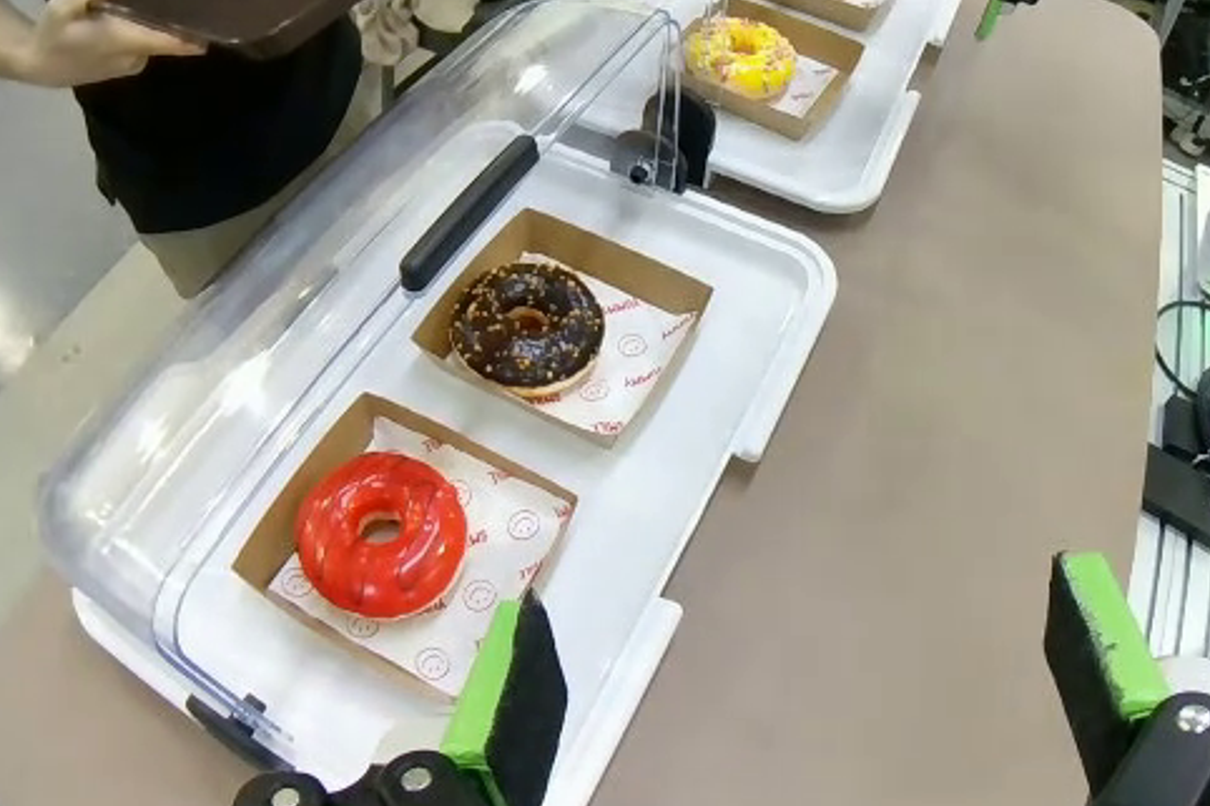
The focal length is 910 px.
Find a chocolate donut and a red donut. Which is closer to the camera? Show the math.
Chocolate donut: pixel (528, 322), depth ≈ 53.6 cm
Red donut: pixel (395, 578), depth ≈ 42.1 cm
Comparison: 42.1 < 53.6
Closer: red donut
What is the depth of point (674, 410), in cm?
54.1
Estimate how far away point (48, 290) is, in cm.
158.4
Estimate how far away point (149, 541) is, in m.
0.278
